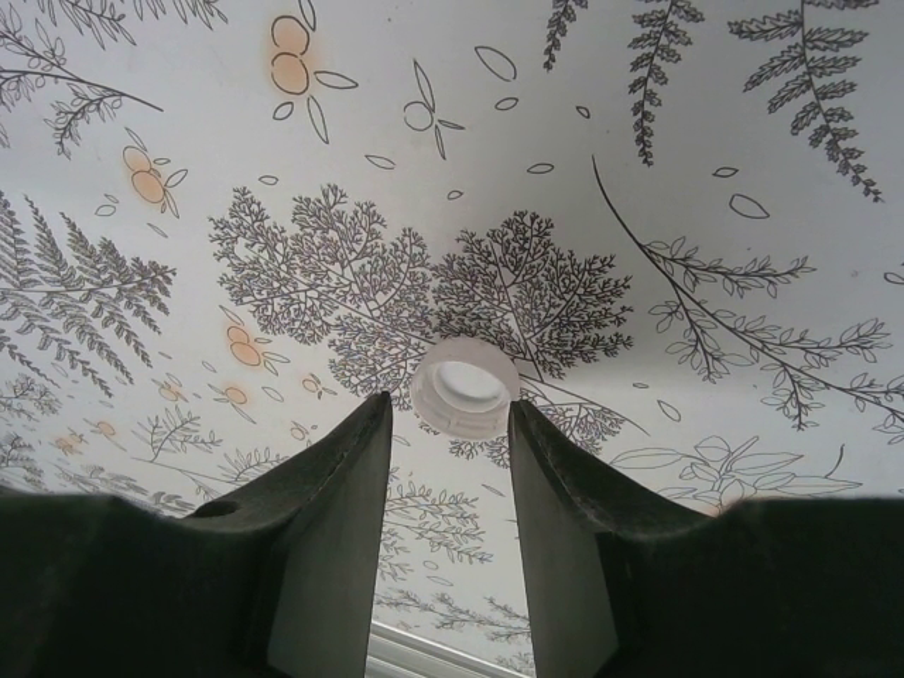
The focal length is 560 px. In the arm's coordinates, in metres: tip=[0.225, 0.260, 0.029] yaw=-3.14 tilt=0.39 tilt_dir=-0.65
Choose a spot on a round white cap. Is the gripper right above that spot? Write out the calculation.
Round white cap: pixel (465, 386)
Where the gripper would land: (466, 372)
Offset right in the picture ≈ 0.000 m
Offset up in the picture ≈ -0.005 m
Picture right, in the arm's axes = (cos(yaw), sin(yaw)) = (cos(-3.14), sin(-3.14)) = (-1.000, -0.002)
Picture up, in the arm's axes = (-sin(yaw), cos(yaw)) = (0.002, -1.000)
Move = offset right × picture right + offset up × picture up = 0.000 × (-1.000, -0.002) + (-0.005) × (0.002, -1.000) = (0.000, 0.005) m
Target = tip + move = (0.225, 0.260) + (0.000, 0.005) = (0.225, 0.265) m
Length of the move = √(0.000² + 0.005²) = 0.005 m
Lined up (within 0.02 m)? 0.005 < 0.02, so yes
